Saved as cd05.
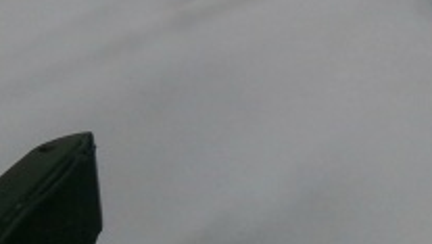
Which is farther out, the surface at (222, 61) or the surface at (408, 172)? The surface at (222, 61).
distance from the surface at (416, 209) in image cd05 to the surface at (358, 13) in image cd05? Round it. About 0.10 m.
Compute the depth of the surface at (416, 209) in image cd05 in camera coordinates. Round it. About 0.15 m.
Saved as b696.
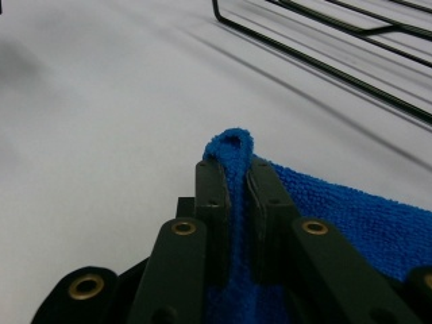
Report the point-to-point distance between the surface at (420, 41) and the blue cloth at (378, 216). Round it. About 0.15 m.
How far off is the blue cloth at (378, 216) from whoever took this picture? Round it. About 0.10 m.
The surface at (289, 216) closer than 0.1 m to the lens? Yes.
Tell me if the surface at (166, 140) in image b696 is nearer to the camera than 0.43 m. Yes.
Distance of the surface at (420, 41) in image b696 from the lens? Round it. About 0.19 m.
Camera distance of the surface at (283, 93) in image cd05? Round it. About 0.18 m.
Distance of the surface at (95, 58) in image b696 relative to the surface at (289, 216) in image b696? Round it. About 0.22 m.
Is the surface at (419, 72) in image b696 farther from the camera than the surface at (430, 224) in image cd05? Yes.
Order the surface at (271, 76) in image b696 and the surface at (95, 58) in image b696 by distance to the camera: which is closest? The surface at (271, 76) in image b696.
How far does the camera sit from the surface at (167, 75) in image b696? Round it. About 0.21 m.
